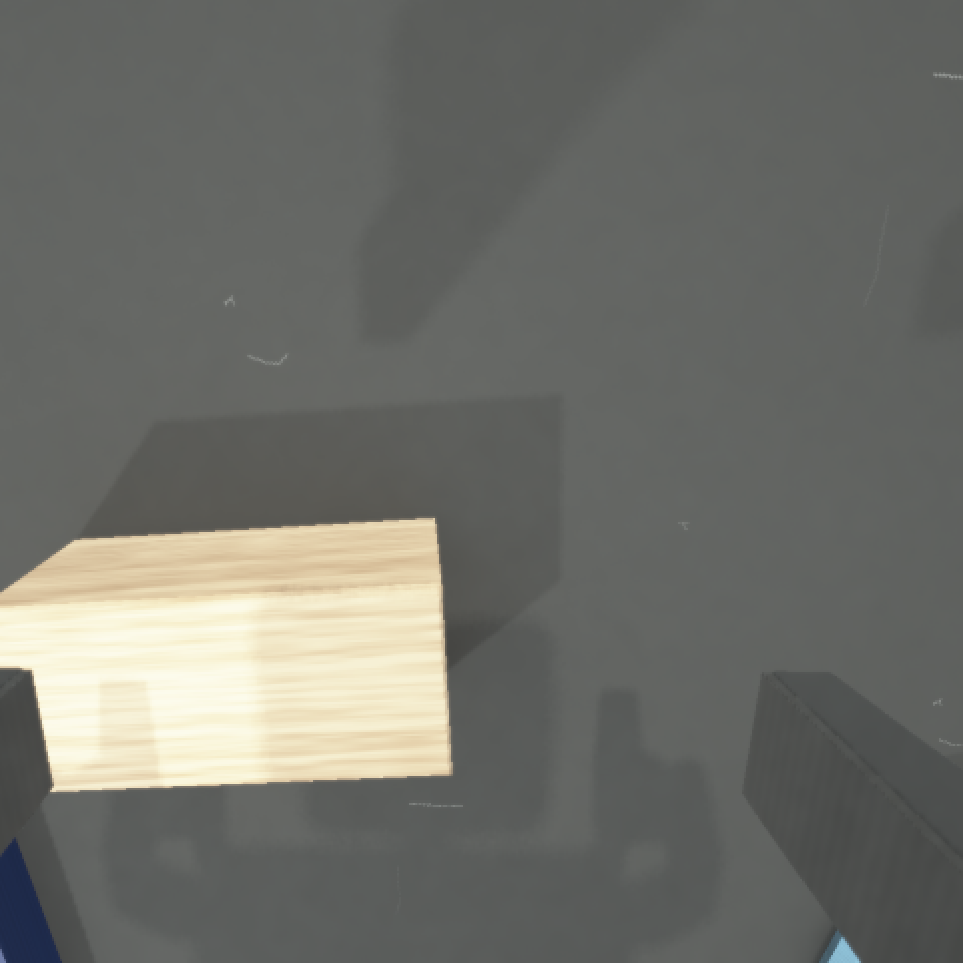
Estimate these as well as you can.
How far should you strafe to line up with the block near [235, 655], in meters? Answer: left by 0.029
Move the end effector until it points at the surface at [221, 277] — how far in each direction, sideways and vertical, in meters? Answer: left by 0.036, up by 0.060
In the picture from the camera on the wrist, what's the up/down difference between the surface at [506, 755] and the gripper's direction line, in meters? Answer: down by 0.056
The gripper needs to line up with the surface at [506, 755]; what side-to-side move does that take, in meters? Answer: right by 0.027
After a 0.032 m push forward along its pointing axis, is the end effector still shy of the surface at [221, 277]? (yes/no) Answer: Yes.
How far ahead along the tool axis is the block near [235, 655] from the TCP, in meters? Answer: 0.029
Ignoring left-right and up-down, how far ahead of the fingers along the gripper's pointing direction is the surface at [506, 755], in meters? Answer: 0.064
